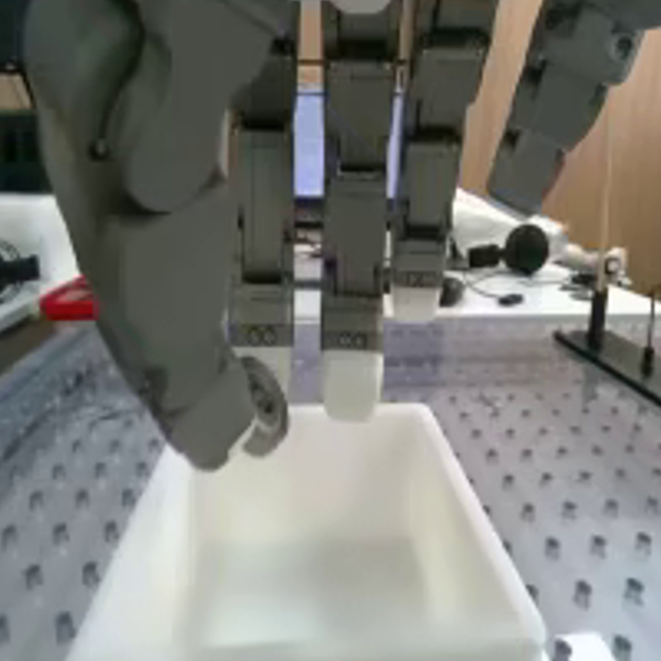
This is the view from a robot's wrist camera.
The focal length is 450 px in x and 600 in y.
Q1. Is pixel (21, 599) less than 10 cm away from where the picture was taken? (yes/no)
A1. No.

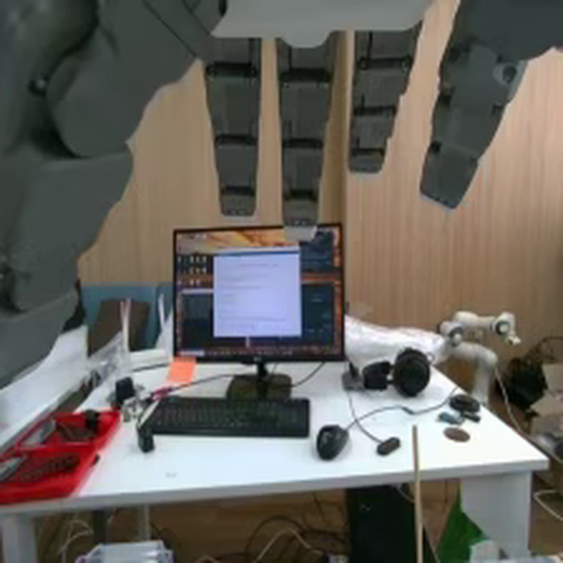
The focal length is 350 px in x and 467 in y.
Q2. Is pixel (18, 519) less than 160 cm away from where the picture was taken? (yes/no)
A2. Yes.

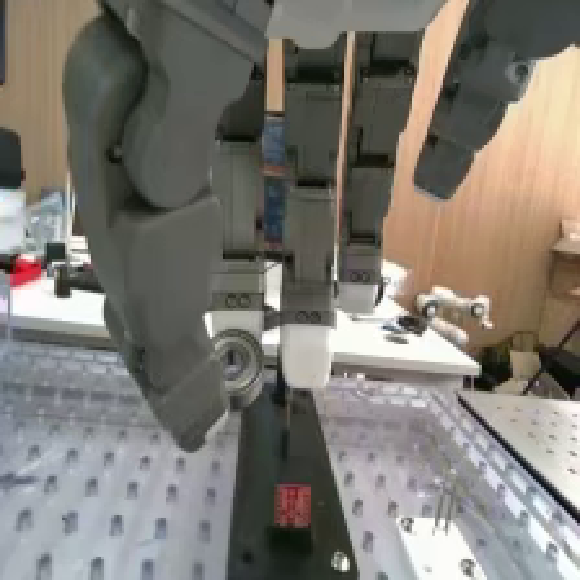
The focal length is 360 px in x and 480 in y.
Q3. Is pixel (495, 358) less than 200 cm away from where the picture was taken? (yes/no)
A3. No.

